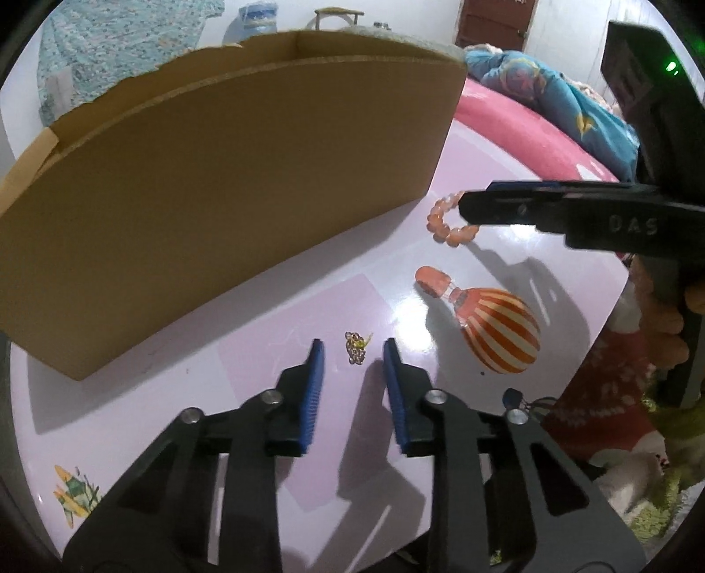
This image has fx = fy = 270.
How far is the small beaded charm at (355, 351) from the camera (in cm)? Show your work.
True size ≈ 1.6 cm
Endpoints: (354, 364), (358, 333)
Size in pixels = sqrt((358 - 354)^2 + (364 - 333)^2) = 31 px
Distance = focal length * true size / size in pixels = 270 * 1.6 / 31 = 13.9 cm
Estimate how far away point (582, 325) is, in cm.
14.6
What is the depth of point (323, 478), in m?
0.095
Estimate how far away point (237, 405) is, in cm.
10.8
